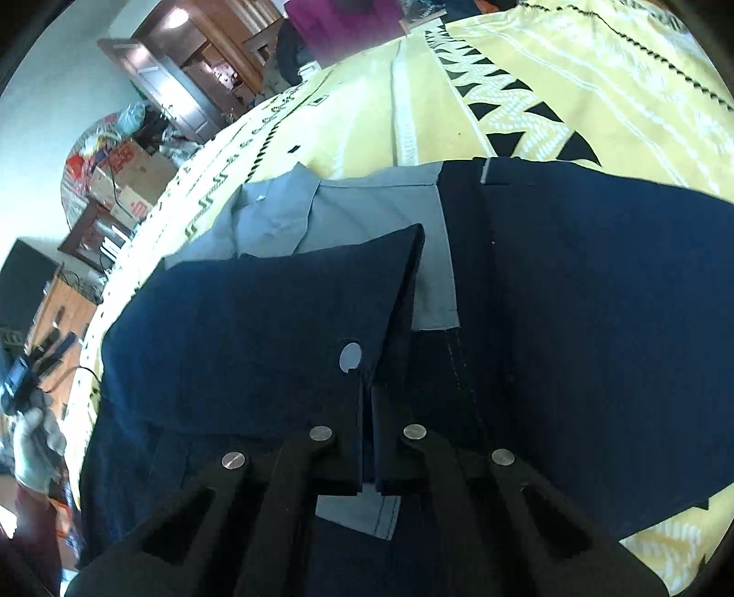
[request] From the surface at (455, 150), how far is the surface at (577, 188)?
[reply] 4.7 inches
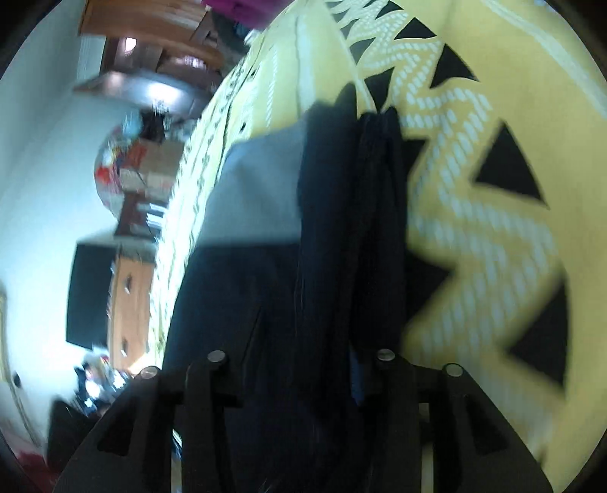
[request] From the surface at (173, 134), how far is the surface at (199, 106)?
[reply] 21.0 inches
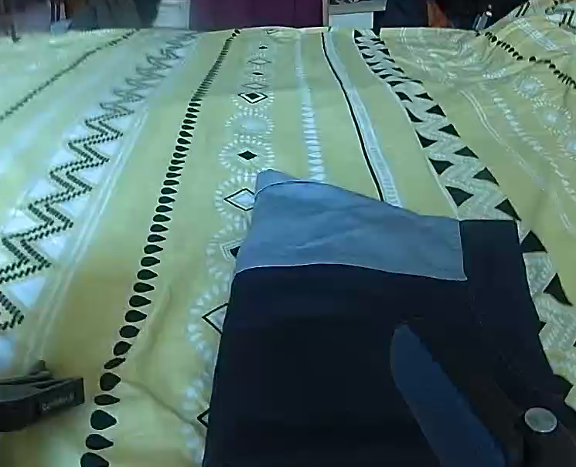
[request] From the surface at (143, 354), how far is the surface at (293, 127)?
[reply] 17.8 inches
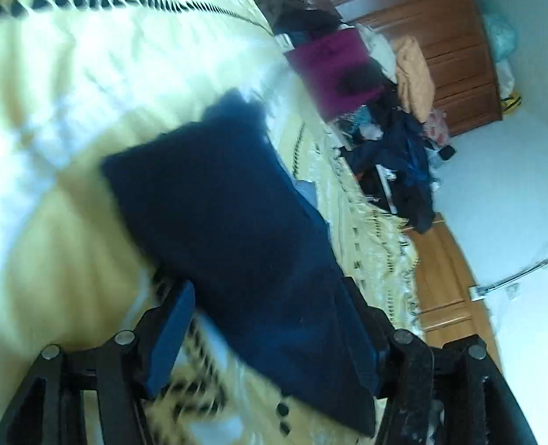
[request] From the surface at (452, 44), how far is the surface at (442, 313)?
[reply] 81.1 inches
